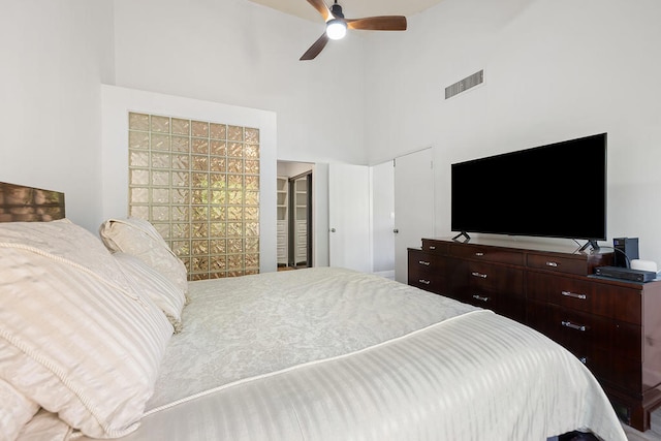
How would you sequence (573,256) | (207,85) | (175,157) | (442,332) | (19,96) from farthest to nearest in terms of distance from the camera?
1. (207,85)
2. (175,157)
3. (573,256)
4. (19,96)
5. (442,332)

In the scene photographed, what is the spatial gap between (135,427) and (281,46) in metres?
4.76

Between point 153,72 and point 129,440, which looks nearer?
point 129,440

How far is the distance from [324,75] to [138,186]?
10.6 feet

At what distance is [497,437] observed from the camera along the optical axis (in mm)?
827

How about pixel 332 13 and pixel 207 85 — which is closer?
pixel 332 13

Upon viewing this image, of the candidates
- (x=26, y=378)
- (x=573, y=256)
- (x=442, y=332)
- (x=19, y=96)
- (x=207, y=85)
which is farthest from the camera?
(x=207, y=85)

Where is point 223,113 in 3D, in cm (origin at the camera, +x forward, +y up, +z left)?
(329, 124, 123)

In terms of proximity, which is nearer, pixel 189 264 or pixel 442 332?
pixel 442 332

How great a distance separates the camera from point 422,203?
12.7ft

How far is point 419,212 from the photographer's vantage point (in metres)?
3.94

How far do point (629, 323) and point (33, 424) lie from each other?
2.43 metres

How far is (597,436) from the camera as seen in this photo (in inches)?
39.9

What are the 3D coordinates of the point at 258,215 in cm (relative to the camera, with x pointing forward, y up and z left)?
(349, 6, 88)

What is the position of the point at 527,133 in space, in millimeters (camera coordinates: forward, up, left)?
(2664, 809, -1835)

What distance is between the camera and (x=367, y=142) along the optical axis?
196 inches

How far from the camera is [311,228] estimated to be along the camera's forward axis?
5.28 metres

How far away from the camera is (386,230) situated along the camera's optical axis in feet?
17.0

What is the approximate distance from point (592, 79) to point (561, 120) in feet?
1.08

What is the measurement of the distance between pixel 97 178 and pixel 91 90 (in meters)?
0.74

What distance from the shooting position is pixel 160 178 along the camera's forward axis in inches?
120

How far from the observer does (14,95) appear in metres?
1.30

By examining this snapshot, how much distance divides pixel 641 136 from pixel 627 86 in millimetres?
386
